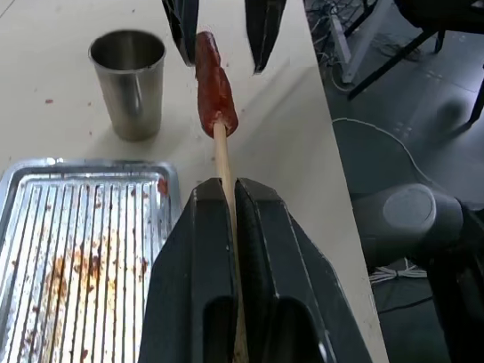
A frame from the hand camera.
1. What gripper opening do I need for the cup located at 126,57, in centimetres? Just the number.
5.3
2. Estimate the physical length of the cup located at 126,57 from the picture. (Unit: centimetres) Just the number.
9.2
3. Please tell me the depth of the cup located at 126,57 as seen from the camera. (Unit: centimetres) Just the number.
30.5
4. how far away is the ribbed silver tray from the camera in this shot
(Unit: centimetres) Just the number.
25.7
